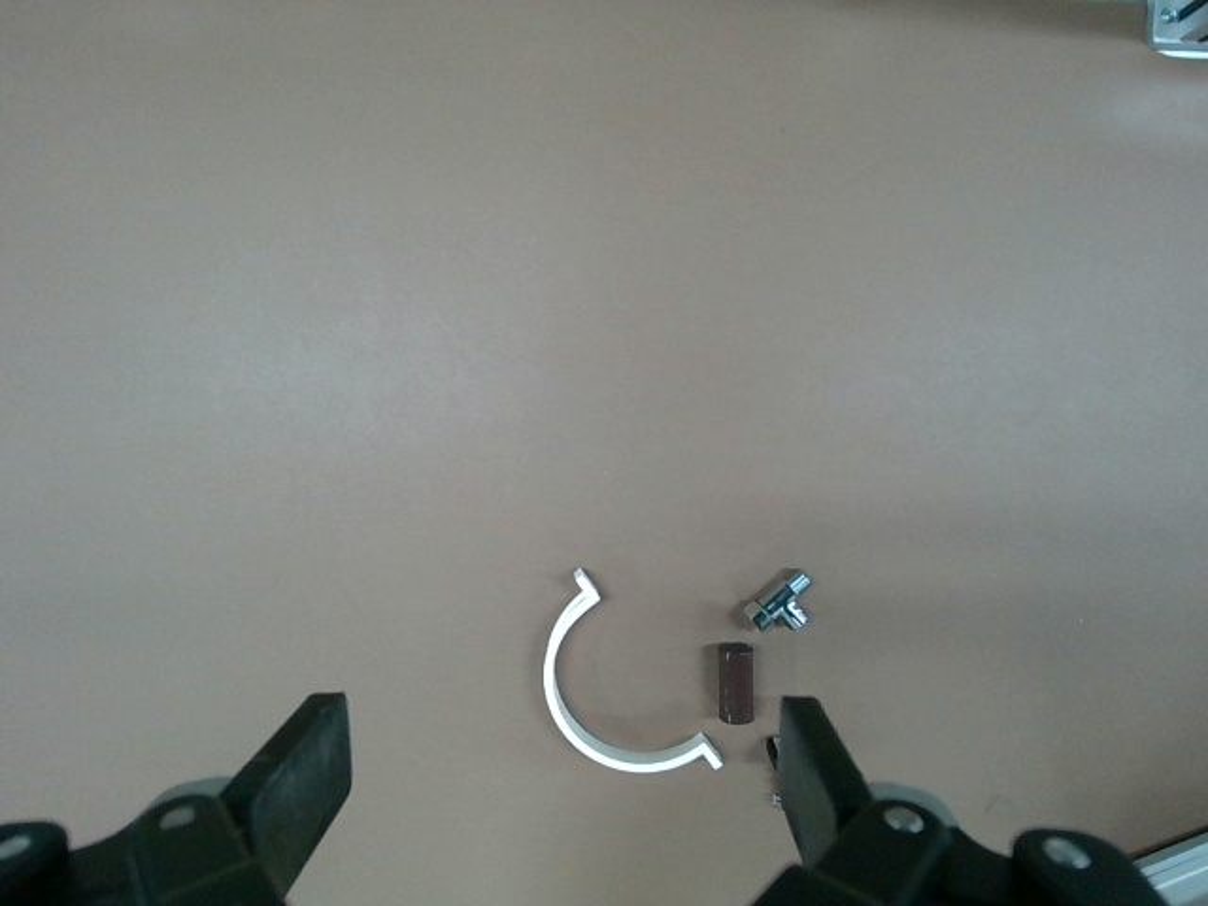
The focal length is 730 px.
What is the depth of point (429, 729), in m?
0.62
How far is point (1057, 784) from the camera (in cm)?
63.1
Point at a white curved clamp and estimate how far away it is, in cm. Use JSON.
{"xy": [576, 733], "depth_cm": 60.1}
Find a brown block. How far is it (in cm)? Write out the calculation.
Pixel: (735, 680)
Edge pixels: (735, 642), (735, 723)
Size in the image = 723 - 642 = 81 px
True size ≈ 6.6 cm
Distance = focal length × true size / size in the image = 730 × 6.6 / 81 = 59.5 cm
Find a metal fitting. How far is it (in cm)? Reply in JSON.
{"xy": [778, 601], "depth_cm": 60.1}
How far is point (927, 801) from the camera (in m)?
0.63
